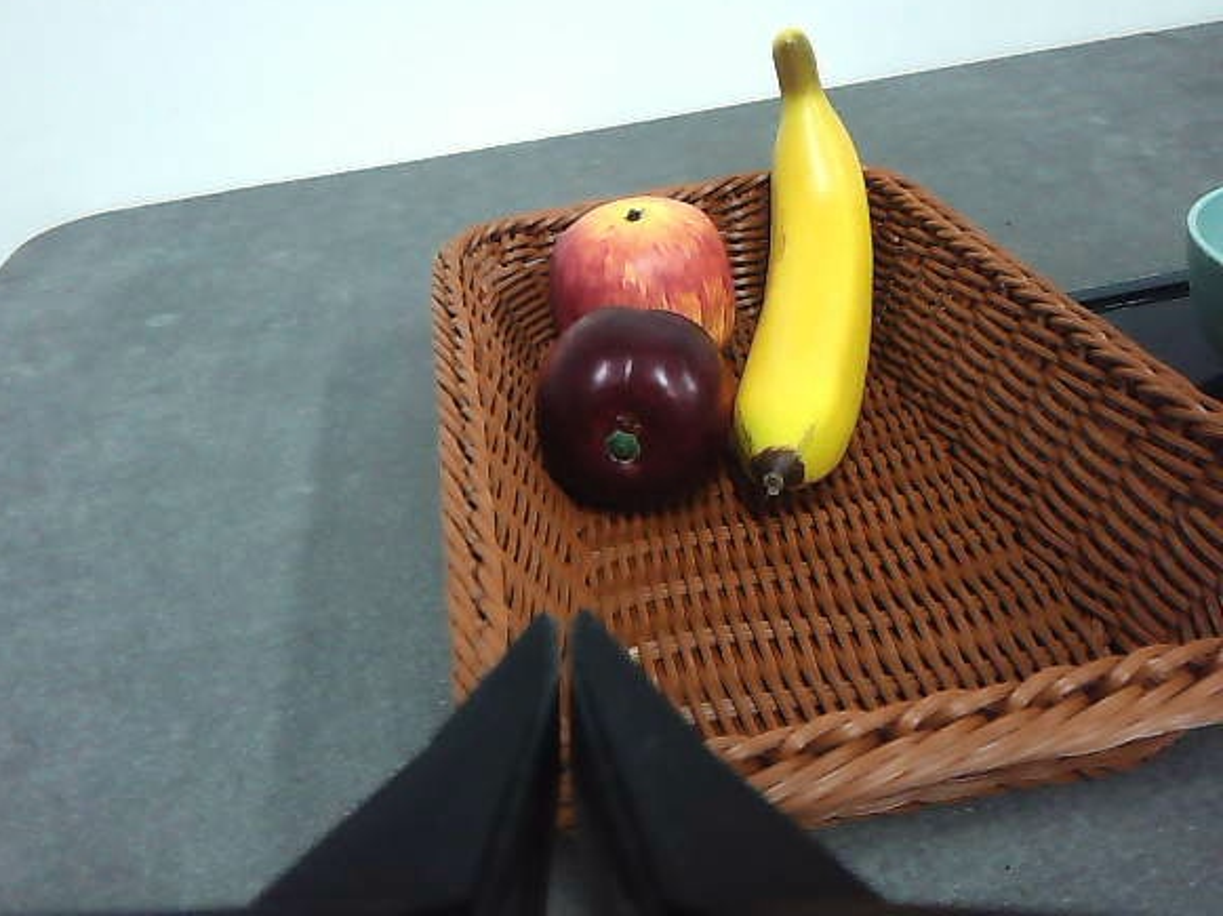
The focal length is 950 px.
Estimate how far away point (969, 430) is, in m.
0.315
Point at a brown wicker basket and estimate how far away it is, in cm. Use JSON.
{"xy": [981, 611], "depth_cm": 26.2}
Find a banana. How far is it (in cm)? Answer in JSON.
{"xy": [798, 394], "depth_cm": 29.0}
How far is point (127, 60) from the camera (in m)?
0.619
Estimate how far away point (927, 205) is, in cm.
36.5
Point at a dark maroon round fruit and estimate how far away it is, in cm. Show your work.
Pixel: (636, 388)
Edge pixels: (635, 308), (635, 508)
Apparent size = 508 - 308 = 200 px
True size ~ 6.3 cm
Distance from the camera = focal length * true size / apparent size = 950 * 6.3 / 200 = 29.9 cm
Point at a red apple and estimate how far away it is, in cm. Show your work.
Pixel: (640, 251)
Edge pixels: (553, 257), (731, 276)
Apparent size = sqrt((731 - 553)**2 + (276 - 257)**2) = 179 px
True size ~ 6.6 cm
Distance from the camera = focal length * true size / apparent size = 950 * 6.6 / 179 = 35.0 cm
